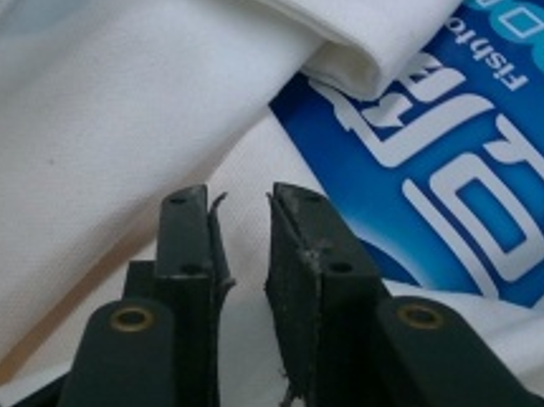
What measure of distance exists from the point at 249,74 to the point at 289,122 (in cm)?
1.8

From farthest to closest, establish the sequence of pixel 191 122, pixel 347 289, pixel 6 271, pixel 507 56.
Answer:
pixel 507 56 → pixel 191 122 → pixel 6 271 → pixel 347 289

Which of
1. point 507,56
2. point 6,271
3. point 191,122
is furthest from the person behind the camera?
point 507,56

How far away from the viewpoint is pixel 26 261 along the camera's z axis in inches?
4.62

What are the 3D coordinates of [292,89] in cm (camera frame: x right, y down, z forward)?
(0.5, -3.2, 15.4)

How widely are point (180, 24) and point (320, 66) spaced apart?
0.039 metres

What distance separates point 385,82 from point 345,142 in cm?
1.8

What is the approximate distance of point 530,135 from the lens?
0.500 feet

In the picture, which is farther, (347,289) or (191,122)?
(191,122)

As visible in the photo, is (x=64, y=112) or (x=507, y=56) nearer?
(x=64, y=112)

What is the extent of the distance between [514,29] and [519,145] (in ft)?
0.123

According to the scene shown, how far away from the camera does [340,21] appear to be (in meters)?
0.137

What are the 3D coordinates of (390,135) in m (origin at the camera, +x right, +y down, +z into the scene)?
(0.031, -0.018, 0.151)

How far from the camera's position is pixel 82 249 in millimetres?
110

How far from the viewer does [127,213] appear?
0.380 ft

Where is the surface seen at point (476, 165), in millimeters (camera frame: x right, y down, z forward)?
(52, -10, 149)

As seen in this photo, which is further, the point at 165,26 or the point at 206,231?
the point at 165,26

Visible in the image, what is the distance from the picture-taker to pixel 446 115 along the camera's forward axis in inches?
6.01

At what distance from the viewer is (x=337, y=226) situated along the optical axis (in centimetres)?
9.2

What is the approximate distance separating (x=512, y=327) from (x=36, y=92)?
11.6 cm

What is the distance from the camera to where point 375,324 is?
0.074 meters

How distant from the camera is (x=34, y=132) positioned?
127 mm

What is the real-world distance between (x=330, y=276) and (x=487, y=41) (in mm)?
114
